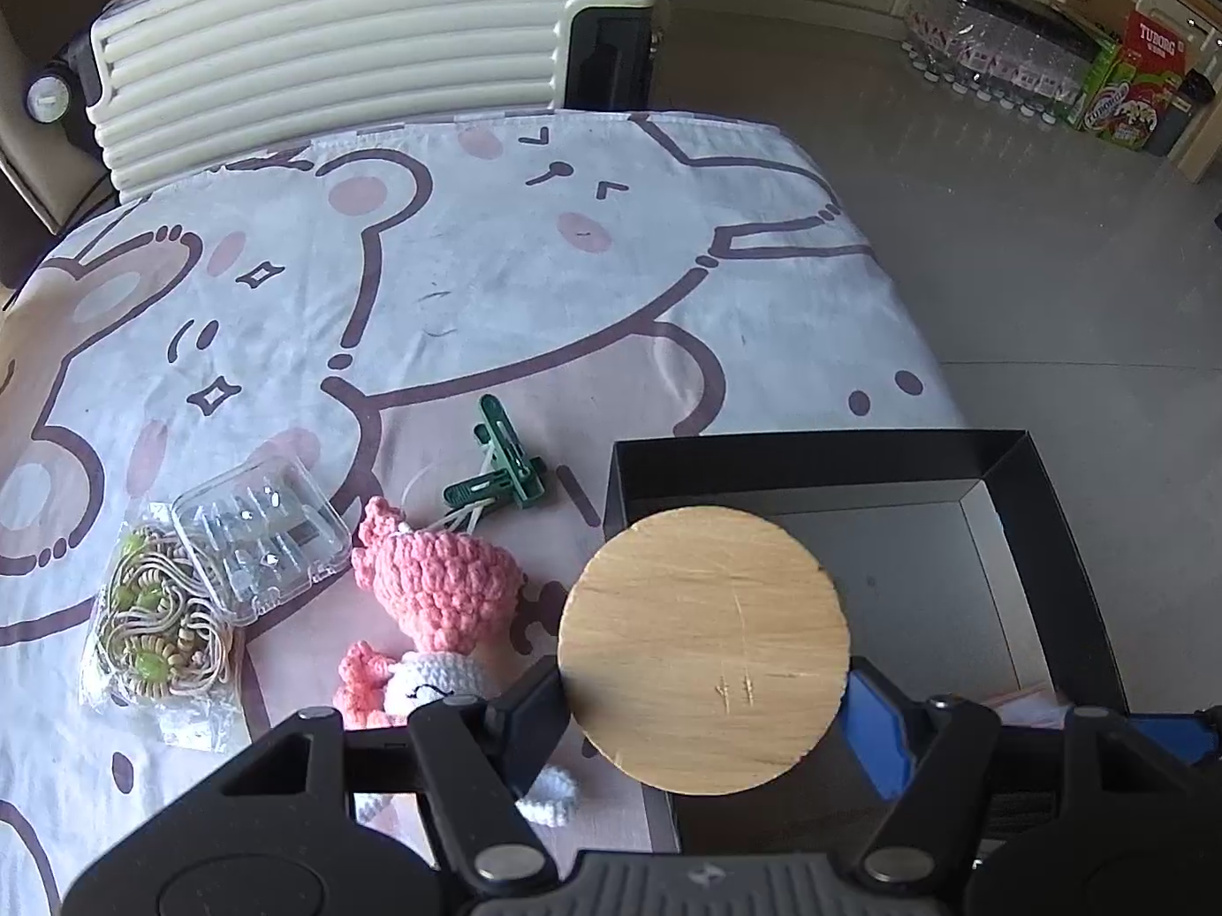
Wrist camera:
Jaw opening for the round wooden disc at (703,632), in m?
0.057 m, roughly.
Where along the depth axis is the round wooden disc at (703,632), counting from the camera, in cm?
12.6 cm, roughly.
